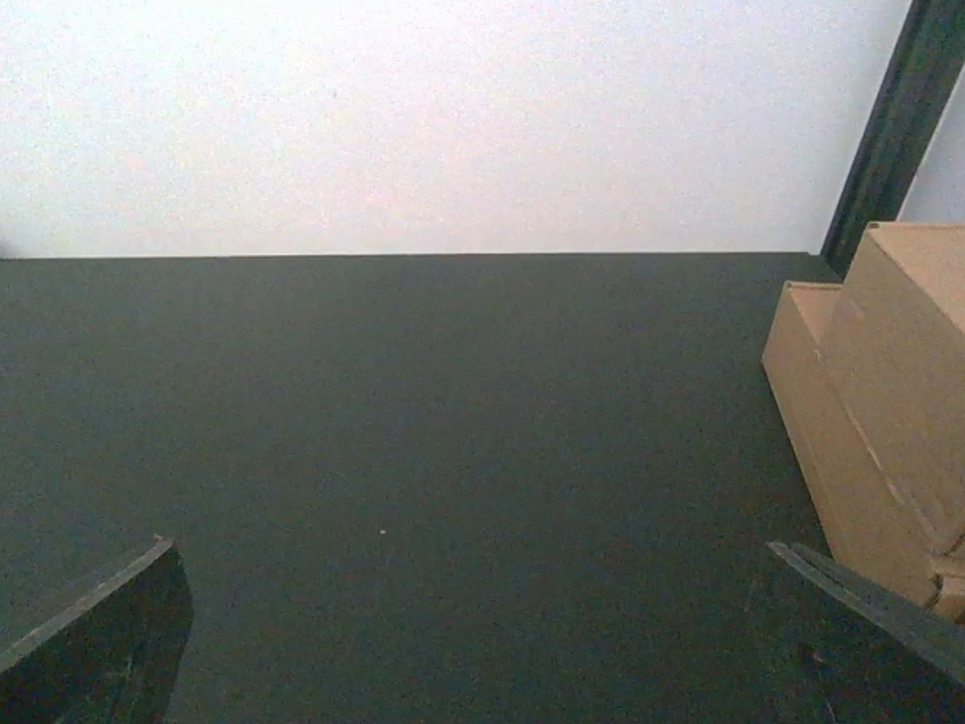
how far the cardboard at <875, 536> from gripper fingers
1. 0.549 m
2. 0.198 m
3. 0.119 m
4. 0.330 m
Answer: 2. 0.198 m
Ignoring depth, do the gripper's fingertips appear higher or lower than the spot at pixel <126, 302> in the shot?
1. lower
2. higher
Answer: 1. lower
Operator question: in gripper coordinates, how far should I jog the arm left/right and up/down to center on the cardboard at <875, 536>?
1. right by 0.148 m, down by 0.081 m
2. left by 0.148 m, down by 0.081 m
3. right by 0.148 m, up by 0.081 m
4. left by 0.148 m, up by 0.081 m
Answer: 1. right by 0.148 m, down by 0.081 m
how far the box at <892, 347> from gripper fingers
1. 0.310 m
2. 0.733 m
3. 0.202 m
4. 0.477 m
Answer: 3. 0.202 m
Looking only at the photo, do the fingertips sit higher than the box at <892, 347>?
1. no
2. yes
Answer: 1. no
